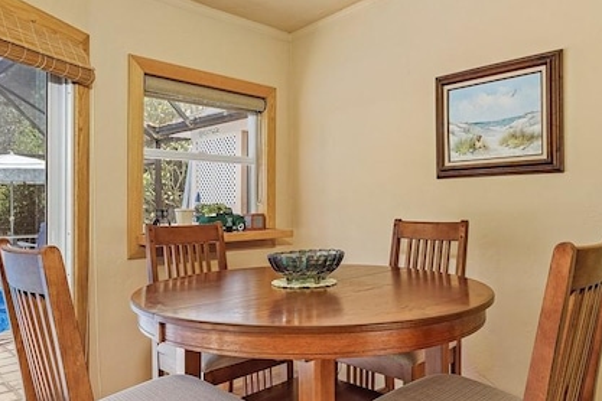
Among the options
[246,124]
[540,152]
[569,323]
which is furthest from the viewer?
[246,124]

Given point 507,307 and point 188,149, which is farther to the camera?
point 188,149

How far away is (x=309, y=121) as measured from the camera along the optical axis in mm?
3469

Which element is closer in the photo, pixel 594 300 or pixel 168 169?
pixel 594 300

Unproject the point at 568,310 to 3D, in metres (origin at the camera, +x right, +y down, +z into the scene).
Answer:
(0.54, 0.23, 0.90)

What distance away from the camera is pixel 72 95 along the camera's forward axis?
2463 mm

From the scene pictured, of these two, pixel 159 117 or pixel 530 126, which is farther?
pixel 159 117

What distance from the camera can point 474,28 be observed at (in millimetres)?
2506

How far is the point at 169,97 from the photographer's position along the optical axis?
3.05 metres

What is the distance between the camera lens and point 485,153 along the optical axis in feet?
7.87

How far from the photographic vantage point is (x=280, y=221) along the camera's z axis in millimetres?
3547

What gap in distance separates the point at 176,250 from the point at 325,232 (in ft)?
4.31

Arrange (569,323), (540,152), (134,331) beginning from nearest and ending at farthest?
1. (569,323)
2. (540,152)
3. (134,331)

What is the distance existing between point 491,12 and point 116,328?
268 centimetres

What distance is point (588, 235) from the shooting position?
2.02 metres

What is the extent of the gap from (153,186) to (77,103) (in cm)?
69

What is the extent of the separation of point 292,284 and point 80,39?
184cm

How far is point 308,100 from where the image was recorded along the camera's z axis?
11.4 feet

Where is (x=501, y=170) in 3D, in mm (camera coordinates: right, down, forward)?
(1026, -147, 2327)

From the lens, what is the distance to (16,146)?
2221mm

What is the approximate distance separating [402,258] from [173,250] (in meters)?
1.21

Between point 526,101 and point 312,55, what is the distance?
1.69 metres

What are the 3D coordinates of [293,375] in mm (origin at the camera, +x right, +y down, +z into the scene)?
(-37, 940, 2395)
